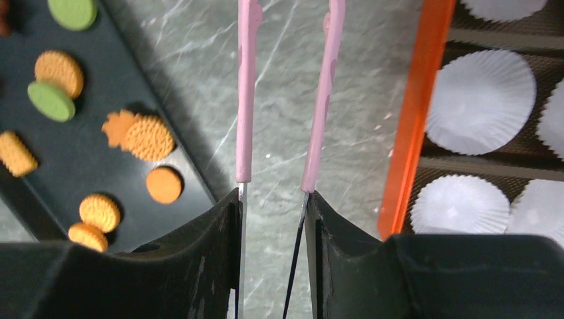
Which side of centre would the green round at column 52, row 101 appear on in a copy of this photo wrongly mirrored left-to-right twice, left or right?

Left

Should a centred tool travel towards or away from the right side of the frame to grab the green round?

Away from

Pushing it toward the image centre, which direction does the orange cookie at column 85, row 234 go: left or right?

Right

